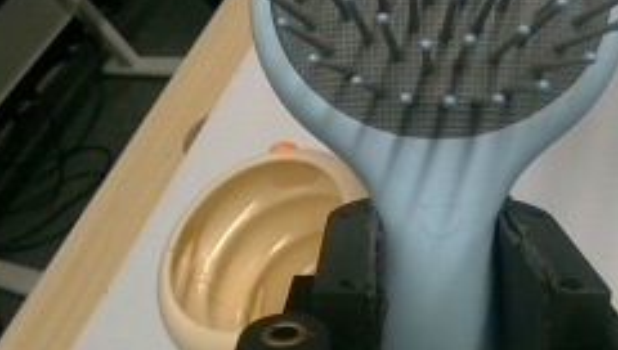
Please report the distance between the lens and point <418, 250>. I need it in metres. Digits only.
0.091

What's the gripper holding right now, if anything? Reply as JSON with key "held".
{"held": "light blue hairbrush"}

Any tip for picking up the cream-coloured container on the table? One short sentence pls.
Grip it gently by the rim and keep it level.

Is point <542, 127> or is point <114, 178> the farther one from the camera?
point <114, 178>

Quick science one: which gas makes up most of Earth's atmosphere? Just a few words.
Nitrogen

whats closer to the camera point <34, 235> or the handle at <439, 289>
handle at <439, 289>

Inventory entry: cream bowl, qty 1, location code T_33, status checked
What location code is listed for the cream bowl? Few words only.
T_33

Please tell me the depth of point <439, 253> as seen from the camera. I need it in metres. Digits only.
0.090

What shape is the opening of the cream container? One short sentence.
Its opening is rounded, like a circle or oval.

